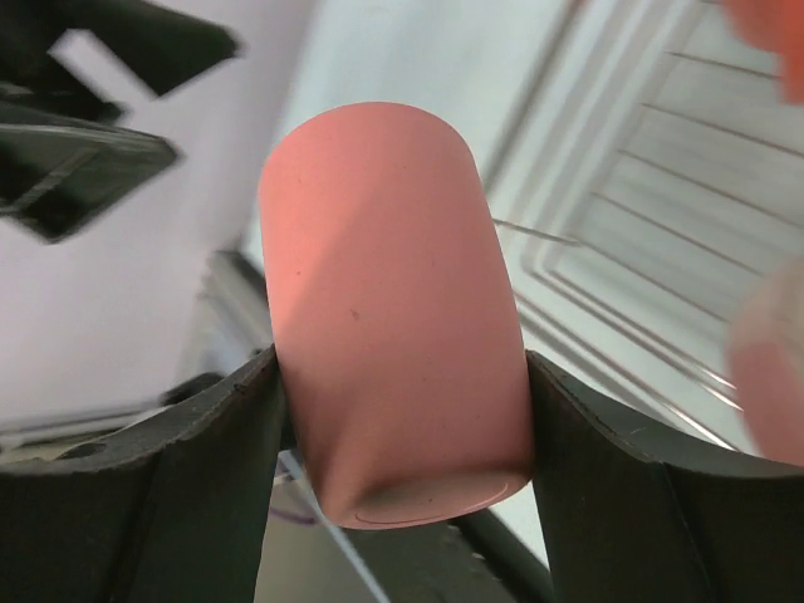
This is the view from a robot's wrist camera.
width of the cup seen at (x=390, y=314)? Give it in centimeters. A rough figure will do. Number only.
6

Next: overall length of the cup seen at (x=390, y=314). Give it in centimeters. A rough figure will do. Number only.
12

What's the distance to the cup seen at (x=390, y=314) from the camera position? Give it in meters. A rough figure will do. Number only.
0.11

